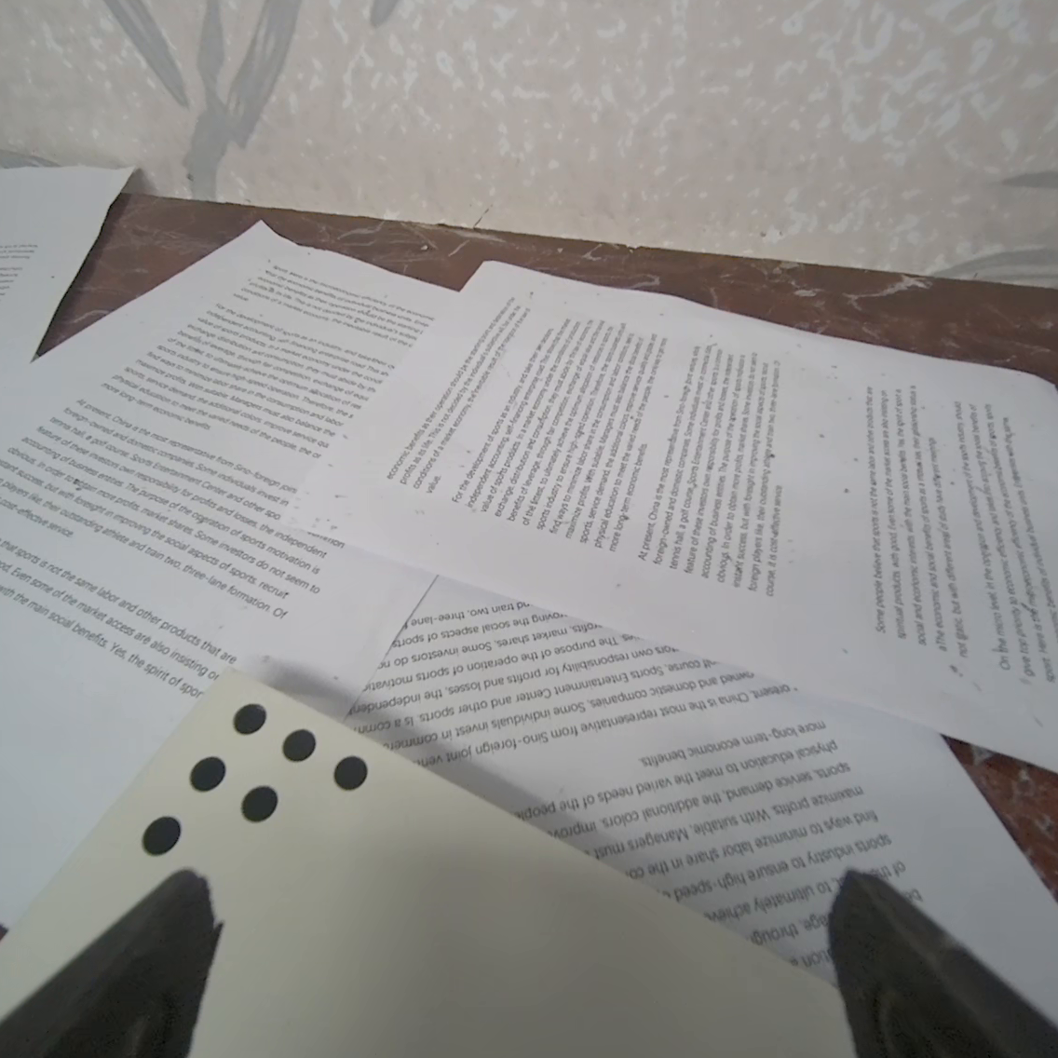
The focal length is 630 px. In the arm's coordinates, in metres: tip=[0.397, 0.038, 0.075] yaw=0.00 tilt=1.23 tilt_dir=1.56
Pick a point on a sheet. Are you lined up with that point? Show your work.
Sheet: at (827, 511)
Going straight down, the gripper lands at: (501, 988)
Gap right in the image ≈ 0.126 m
Gap up in the image ≈ 0.148 m
Image right, in the arm's axes = (cos(yaw), sin(yaw)) = (cos(0.00), sin(0.00)) = (1.000, 0.000)
Image up, in the arm's axes = (-sin(yaw), cos(yaw)) = (0.000, 1.000)
Move = gap right * image right + gap up * image up = 0.126 * (1.000, 0.000) + 0.148 * (0.000, 1.000) = (0.126, 0.148) m
Target = tip + move = (0.397, 0.038) + (0.126, 0.148) = (0.523, 0.186) m
Length of the move = sqrt(0.126^2 + 0.148^2) = 0.194 m
Lined up (within 0.02 m)? 0.194 >= 0.02, so no
